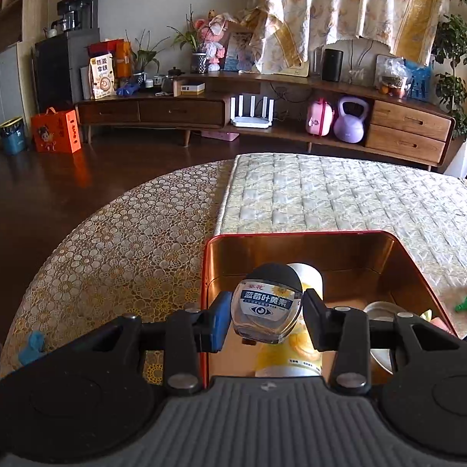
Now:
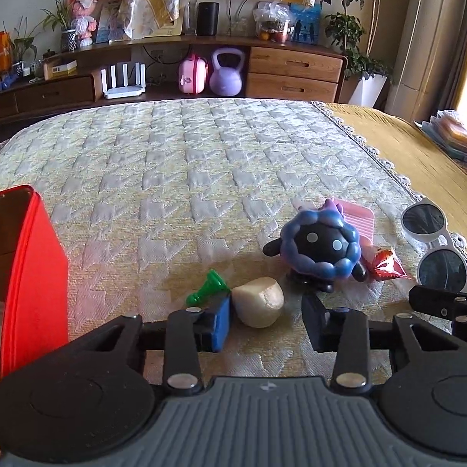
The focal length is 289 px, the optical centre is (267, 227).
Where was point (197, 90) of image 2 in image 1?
[323, 132]
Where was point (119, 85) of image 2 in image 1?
[245, 114]
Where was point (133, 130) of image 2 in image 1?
[360, 187]
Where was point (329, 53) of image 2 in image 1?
[440, 113]
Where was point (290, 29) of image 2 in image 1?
[407, 86]
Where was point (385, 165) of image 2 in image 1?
out of view
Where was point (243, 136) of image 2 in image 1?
[435, 207]
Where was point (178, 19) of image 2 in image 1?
[306, 61]
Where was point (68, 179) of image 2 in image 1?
[336, 219]
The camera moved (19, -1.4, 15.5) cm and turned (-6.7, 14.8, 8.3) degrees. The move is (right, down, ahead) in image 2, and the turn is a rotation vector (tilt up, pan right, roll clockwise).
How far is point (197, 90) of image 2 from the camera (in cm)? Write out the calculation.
In image 1: (323, 132)
Lens distortion: too large to triangulate
Depth ≈ 136.1 cm
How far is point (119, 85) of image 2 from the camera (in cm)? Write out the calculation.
In image 1: (245, 114)
Lens distortion: too large to triangulate
Depth ≈ 136.7 cm
